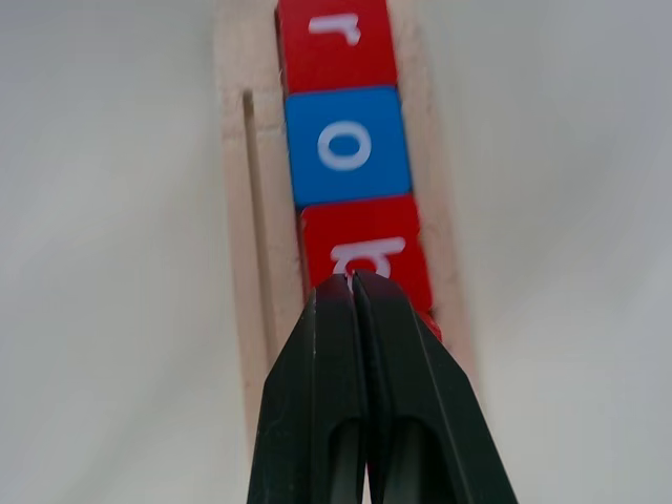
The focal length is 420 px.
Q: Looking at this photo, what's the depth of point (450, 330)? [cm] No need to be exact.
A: 11cm
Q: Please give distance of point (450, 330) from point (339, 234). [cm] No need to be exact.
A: 4cm
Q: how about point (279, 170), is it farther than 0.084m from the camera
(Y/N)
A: Y
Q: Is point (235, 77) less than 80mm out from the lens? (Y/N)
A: N
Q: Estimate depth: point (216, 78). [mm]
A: 120mm
